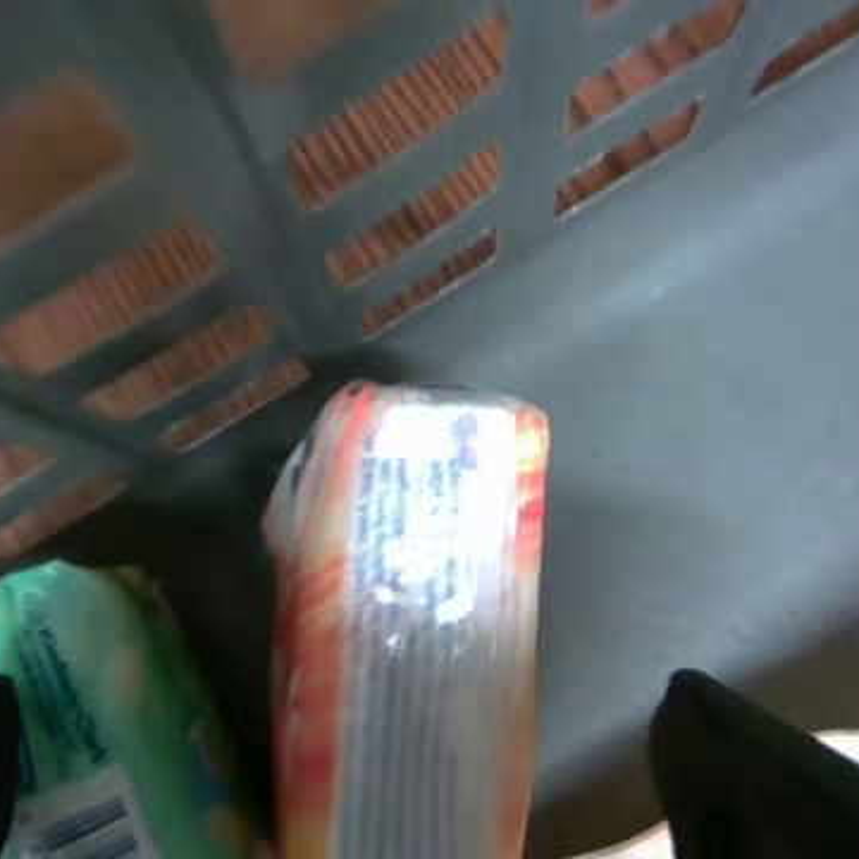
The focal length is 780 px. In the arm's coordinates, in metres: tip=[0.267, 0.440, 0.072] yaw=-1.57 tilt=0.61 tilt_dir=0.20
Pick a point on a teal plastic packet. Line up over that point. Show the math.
Teal plastic packet: at (130, 795)
Where the gripper would land: (320, 706)
Gap right in the picture ≈ -0.023 m
Gap up in the picture ≈ -0.011 m
Picture right, in the arm's axes = (cos(yaw), sin(yaw)) = (cos(-1.57), sin(-1.57)) = (0.001, -1.000)
Picture up, in the arm's axes = (-sin(yaw), cos(yaw)) = (1.000, 0.001)
Move = gap right × picture right + gap up × picture up = -0.023 × (0.001, -1.000) + (-0.011) × (1.000, 0.001) = (-0.011, 0.023) m
New position = tip + move = (0.267, 0.440) + (-0.011, 0.023) = (0.256, 0.463) m
Length of the move = √((-0.011)² + 0.023²) = 0.025 m
Lined up before moving (within 0.02 m)? 0.025 ≥ 0.02, so no
